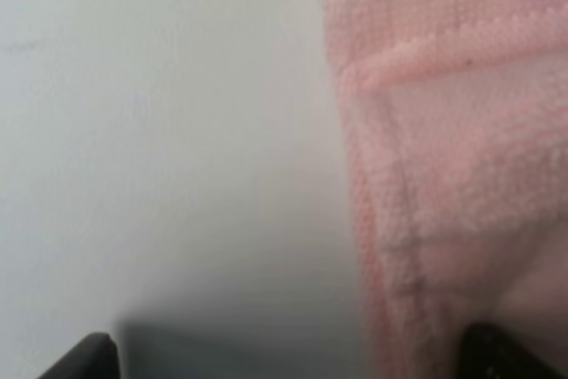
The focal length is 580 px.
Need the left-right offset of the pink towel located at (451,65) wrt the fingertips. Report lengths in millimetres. Right 27 mm.
